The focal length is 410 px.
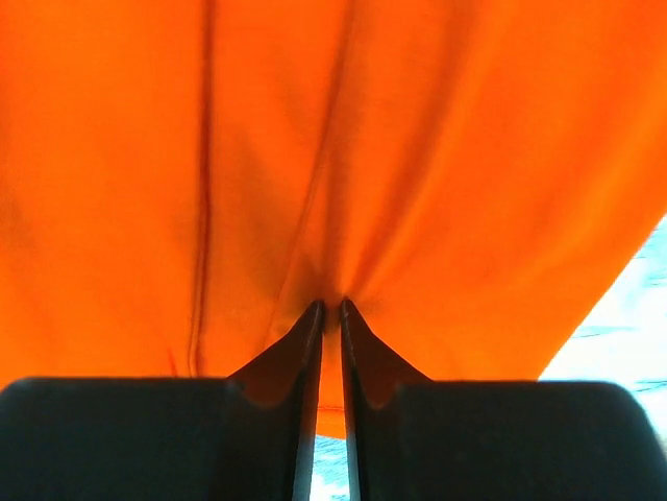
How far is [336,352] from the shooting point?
0.161 meters

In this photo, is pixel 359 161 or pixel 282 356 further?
pixel 359 161

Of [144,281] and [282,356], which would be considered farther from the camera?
[144,281]

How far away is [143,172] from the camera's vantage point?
0.129 meters

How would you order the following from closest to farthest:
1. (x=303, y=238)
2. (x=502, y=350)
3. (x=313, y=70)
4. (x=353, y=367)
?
(x=353, y=367)
(x=313, y=70)
(x=303, y=238)
(x=502, y=350)

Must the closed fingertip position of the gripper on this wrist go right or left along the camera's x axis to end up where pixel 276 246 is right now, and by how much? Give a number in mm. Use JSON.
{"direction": "left", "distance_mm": 18}

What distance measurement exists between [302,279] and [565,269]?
3.82 inches

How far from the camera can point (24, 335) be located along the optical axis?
156 mm

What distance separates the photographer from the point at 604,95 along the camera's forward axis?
12.2 centimetres

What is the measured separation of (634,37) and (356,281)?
0.107m

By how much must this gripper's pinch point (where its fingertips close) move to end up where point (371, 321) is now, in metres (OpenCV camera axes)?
(0.016, 0.006, 0.007)

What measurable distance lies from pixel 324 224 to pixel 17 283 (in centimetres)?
11.2

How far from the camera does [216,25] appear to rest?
0.355ft

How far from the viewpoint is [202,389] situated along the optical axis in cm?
3.6

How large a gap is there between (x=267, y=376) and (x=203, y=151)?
7.6cm

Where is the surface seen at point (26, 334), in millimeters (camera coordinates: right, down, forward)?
(-118, 31, 156)

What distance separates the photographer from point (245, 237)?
0.139m

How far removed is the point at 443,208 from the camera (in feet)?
0.446

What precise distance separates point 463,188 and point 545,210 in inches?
1.21

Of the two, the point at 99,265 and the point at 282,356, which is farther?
the point at 99,265

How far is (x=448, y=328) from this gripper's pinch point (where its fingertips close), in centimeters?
4.9

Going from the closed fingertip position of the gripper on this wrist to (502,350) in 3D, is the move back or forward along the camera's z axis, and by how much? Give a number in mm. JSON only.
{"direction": "forward", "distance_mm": 21}

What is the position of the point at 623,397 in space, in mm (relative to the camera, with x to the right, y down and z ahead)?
(24, 12, 33)

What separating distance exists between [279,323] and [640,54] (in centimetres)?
14.0

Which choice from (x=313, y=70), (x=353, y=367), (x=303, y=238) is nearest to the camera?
(x=353, y=367)

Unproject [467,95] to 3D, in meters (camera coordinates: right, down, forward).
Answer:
(0.038, -0.046, 0.117)

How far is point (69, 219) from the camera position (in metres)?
0.137
